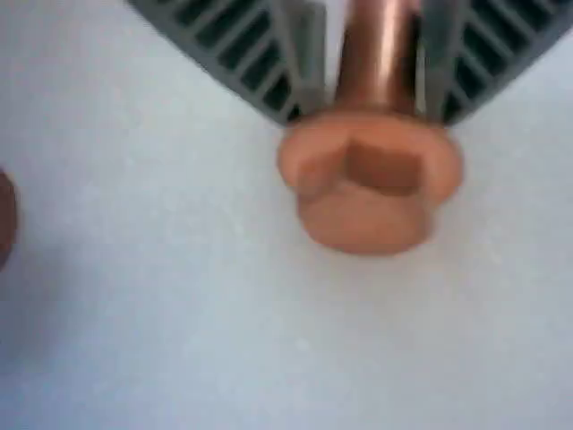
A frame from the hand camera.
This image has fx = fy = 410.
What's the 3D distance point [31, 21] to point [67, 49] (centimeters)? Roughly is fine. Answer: Estimated: 1 centimeter.
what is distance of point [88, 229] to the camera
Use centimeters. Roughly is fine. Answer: The depth is 12 centimeters.
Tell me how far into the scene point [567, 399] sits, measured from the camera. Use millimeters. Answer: 153 millimeters.
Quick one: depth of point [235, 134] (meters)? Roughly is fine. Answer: It's 0.10 meters away.
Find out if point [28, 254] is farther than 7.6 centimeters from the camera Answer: Yes.
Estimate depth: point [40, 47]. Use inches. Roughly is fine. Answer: Roughly 4 inches.
